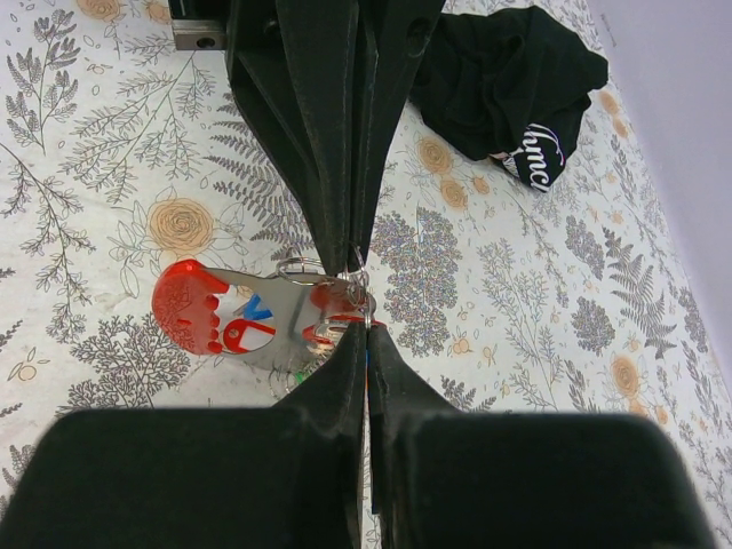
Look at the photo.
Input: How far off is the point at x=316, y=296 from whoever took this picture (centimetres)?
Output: ~16.1 cm
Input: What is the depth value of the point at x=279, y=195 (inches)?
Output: ~12.9 in
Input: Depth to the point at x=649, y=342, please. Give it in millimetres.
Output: ~476 mm
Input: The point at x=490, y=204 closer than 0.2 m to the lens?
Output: Nope
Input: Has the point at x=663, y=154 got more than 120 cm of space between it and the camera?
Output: Nope
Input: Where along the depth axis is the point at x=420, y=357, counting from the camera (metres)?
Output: ~0.338 m
